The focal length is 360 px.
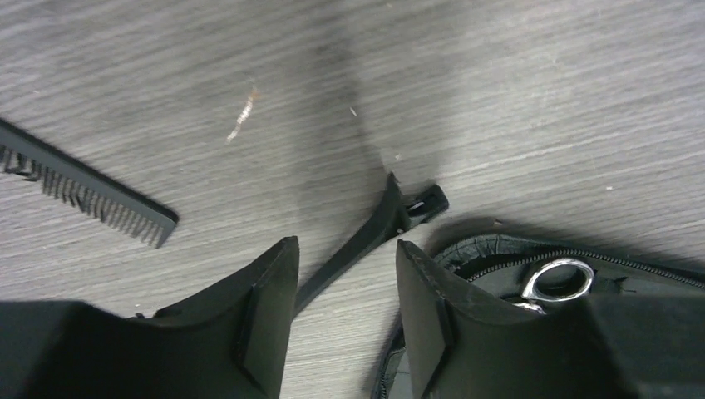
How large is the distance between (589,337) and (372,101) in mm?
108

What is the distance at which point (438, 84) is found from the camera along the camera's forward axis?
0.412 feet

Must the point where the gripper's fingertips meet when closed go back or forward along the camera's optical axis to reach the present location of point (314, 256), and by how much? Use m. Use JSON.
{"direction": "forward", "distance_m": 0.020}

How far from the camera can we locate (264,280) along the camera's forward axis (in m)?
0.094

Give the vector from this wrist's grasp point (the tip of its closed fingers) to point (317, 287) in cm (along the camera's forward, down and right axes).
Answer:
(2.6, 2.4, -1.4)

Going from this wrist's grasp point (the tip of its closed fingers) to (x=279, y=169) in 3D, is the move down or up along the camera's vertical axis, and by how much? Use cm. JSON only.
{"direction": "up", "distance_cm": 3.1}

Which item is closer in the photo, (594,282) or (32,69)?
(32,69)

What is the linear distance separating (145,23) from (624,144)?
0.177m

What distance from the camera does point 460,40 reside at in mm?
118

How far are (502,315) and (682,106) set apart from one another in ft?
0.401

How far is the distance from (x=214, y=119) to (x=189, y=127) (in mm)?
11

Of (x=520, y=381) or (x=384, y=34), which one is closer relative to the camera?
(x=520, y=381)

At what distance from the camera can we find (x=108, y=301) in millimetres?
191

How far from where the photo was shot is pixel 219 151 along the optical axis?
0.142 metres

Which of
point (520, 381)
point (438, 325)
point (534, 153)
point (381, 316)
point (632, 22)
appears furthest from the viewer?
point (381, 316)

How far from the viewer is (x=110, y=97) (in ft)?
0.432

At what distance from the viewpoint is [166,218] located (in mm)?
157

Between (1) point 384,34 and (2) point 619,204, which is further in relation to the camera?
(2) point 619,204

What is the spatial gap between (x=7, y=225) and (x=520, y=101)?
0.229 meters

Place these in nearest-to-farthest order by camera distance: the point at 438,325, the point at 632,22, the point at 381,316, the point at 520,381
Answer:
the point at 520,381 → the point at 438,325 → the point at 632,22 → the point at 381,316

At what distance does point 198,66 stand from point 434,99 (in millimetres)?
84

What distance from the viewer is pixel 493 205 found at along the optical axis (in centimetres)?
15.1

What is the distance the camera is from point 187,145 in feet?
0.463

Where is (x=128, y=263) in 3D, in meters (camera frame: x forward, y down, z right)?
(0.176, 0.031, -0.111)

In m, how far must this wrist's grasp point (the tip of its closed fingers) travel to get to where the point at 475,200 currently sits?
0.057

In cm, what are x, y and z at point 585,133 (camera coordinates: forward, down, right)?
(13.3, -2.5, 8.7)

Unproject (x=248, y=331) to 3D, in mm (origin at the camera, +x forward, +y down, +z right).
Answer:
(77, 28, -22)
